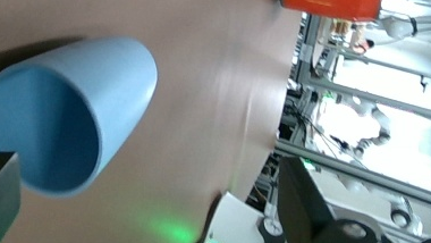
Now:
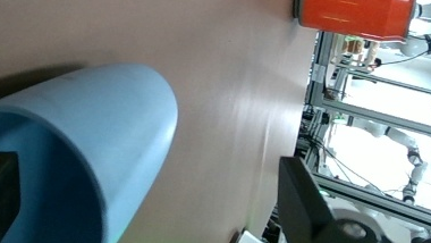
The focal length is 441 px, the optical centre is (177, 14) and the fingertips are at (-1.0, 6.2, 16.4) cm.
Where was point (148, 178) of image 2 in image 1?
[130, 124]
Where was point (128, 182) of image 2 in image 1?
[117, 119]
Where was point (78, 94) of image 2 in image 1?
[82, 58]
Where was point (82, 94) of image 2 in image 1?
[85, 58]
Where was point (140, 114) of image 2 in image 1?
[126, 73]
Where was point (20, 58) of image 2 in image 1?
[34, 29]
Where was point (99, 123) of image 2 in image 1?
[95, 79]
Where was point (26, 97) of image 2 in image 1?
[44, 58]
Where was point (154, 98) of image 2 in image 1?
[138, 63]
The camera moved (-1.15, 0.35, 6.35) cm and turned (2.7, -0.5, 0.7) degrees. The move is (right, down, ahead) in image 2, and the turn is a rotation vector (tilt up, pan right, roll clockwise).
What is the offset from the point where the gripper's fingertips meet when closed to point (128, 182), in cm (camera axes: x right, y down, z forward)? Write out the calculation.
Match in image 1: (117, 119)
Lens distortion: small
With the camera's turn undone = (117, 119) rotated by (-2.7, 0.5, -0.7) degrees = (122, 142)
Disparity in y = 142 - 182 = -40 px
Pixels from centre = 142 - 14 = 128 px
Depth = (focal length * move down - pixels from centre * move ahead) / disparity = (441 * 0.35 - 128 * 6.35) / (-40) = (154.35 - 812.8) / (-40) = -658.45 / (-40) = 16.5 cm
Right of the camera = (x - centre x) * depth / focal length = (128 - 177) * 16.5 / 441 = -1.8 cm
Down from the camera = (y - centre y) * depth / focal length = (182 - 14) * 16.5 / 441 = 6.3 cm
Offset = (right, down, depth) - fingertips = (-1.8, 6.3, 16.5) - (-1.0, 6.2, 16.4) = (-0.8, 0.1, 0.1) cm
Is that point where the fingertips would close? yes
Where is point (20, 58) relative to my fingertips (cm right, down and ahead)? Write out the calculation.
Match in image 1: (34, 29)
Lens distortion: small
With the camera's turn undone = (34, 29) rotated by (-2.7, 0.5, -0.7) degrees = (38, 52)
Disparity in x = 38 - 20 = 18 px
Pixels from centre = 38 - 177 = -139 px
Depth = (focal length * move right - pixels from centre * move ahead) / disparity = (441 * (-1.15) - (-139) * 6.35) / 18 = (-507.15 - (-882.65)) / 18 = 375.5 / 18 = 20.9 cm
Right of the camera = (x - centre x) * depth / focal length = (20 - 177) * 20.9 / 441 = -7.4 cm
Down from the camera = (y - centre y) * depth / focal length = (58 - 14) * 20.9 / 441 = 2.1 cm
Offset = (right, down, depth) - fingertips = (-7.4, 2.1, 20.9) - (-1.0, 6.2, 16.4) = (-6.4, -4.1, 4.5) cm
Is that point where the fingertips would close? no
